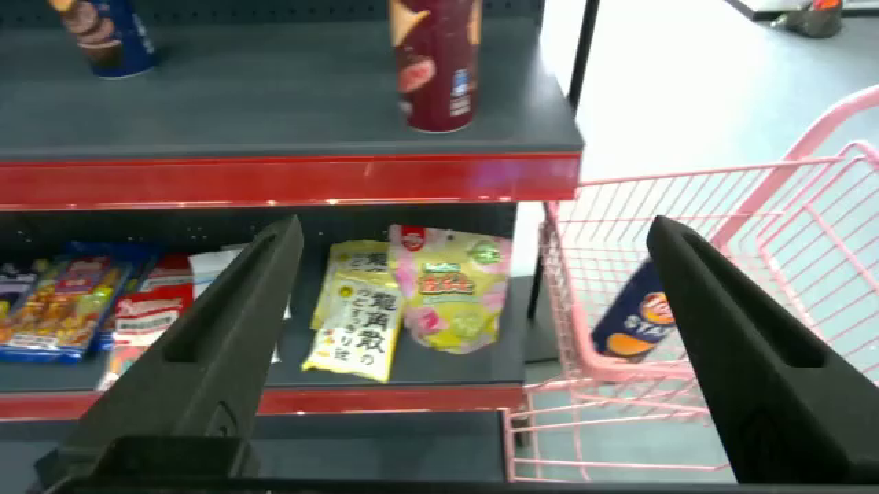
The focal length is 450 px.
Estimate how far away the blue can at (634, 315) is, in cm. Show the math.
Physical size ≈ 6.2 cm
Edge pixels: (617, 298), (659, 340)
Size in the image = √((659 - 617)² + (340 - 298)²) = 59 px
Depth = focal length × physical size / size in the image = 450 × 6.2 / 59 = 47.3 cm
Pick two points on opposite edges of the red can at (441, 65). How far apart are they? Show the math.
Physical size ≈ 6.1 cm
Edge pixels: (397, 65), (475, 65)
Size in the image = 475 - 397 = 78 px
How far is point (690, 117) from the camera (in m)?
2.356
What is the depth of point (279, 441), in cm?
101.5
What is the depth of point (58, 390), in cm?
67.7
